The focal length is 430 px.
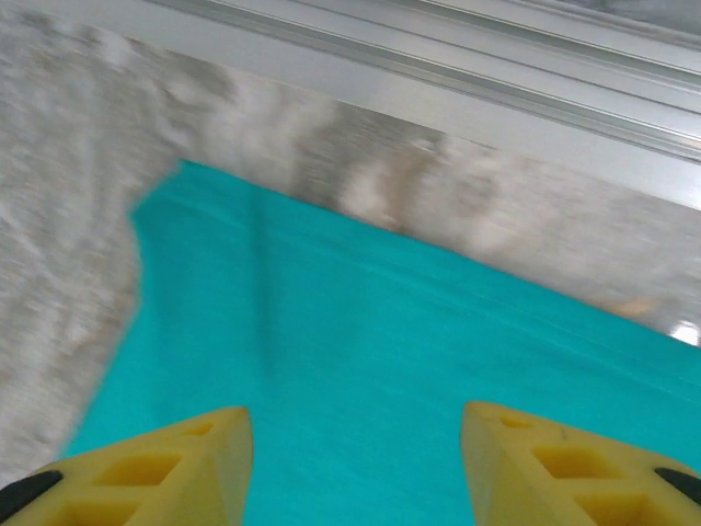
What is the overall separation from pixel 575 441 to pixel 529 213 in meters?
0.11

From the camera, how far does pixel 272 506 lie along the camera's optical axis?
0.625 ft

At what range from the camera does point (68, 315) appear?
20.6cm

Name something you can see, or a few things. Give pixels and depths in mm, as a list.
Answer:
- metal rail [493,66]: 171 mm

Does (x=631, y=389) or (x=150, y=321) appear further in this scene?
(x=150, y=321)

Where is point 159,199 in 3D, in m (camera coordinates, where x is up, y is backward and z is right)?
(0.029, -0.193, -0.087)

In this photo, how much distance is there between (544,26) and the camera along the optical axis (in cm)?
18.4

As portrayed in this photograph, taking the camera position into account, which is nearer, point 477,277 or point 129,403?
point 477,277

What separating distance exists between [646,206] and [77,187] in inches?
9.66

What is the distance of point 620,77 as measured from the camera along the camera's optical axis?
173mm

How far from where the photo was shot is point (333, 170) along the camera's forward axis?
17.9cm

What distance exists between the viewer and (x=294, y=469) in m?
0.19

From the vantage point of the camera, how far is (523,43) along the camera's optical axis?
17.7cm

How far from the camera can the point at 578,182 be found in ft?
0.53

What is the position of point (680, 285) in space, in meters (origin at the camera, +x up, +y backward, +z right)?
(-0.008, -0.158, 0.123)

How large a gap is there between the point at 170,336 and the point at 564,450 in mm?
173

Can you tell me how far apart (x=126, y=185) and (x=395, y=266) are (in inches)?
5.11
